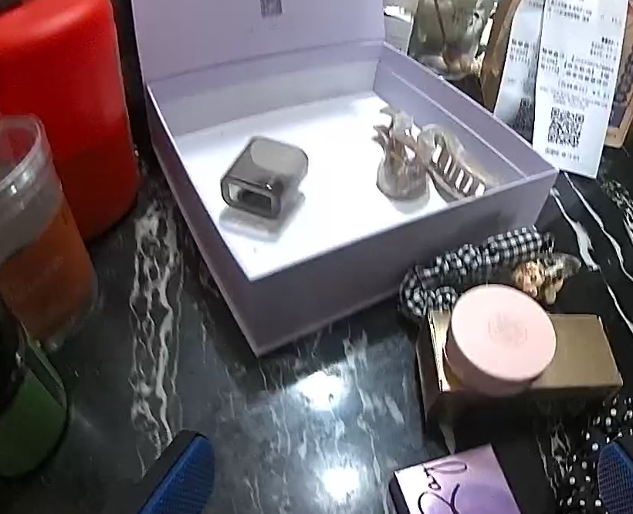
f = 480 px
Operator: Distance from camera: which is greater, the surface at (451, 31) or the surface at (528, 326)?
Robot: surface at (451, 31)
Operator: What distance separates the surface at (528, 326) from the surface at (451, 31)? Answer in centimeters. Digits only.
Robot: 42.6
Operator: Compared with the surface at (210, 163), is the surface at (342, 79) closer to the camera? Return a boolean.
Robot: False
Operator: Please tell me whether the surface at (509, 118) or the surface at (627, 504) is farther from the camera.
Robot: surface at (509, 118)
